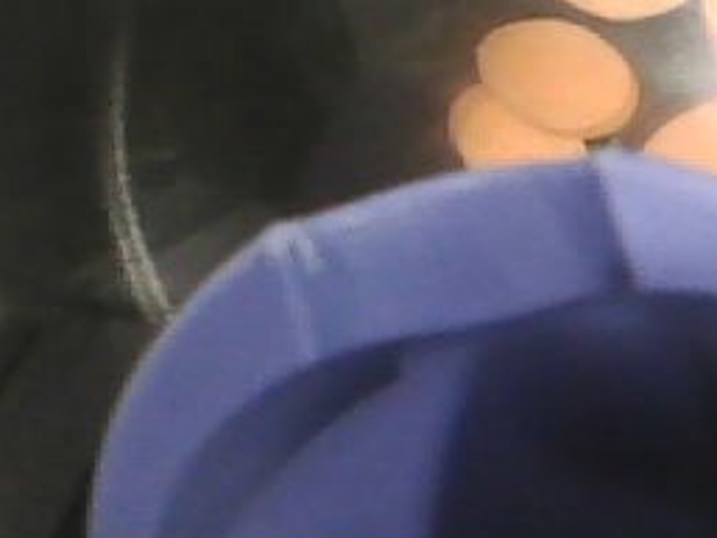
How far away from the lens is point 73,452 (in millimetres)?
96

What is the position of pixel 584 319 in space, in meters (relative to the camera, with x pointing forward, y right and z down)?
(0.083, 0.014, 0.003)

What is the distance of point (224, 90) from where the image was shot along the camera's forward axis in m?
0.183

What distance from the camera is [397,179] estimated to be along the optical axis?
0.189 metres

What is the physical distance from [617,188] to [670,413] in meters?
0.018

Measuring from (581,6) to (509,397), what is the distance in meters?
0.101

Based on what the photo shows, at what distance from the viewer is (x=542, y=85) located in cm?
18.0

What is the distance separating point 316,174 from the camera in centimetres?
19.0

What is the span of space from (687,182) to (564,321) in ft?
0.041

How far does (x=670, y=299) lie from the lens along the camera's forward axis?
77 mm

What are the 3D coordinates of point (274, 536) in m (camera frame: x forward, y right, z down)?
(0.088, -0.005, 0.016)

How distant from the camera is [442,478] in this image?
88 millimetres

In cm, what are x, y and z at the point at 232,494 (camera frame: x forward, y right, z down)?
(8.6, -0.7, 1.3)

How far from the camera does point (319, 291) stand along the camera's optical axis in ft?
0.257

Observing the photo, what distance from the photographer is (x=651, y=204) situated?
0.246ft
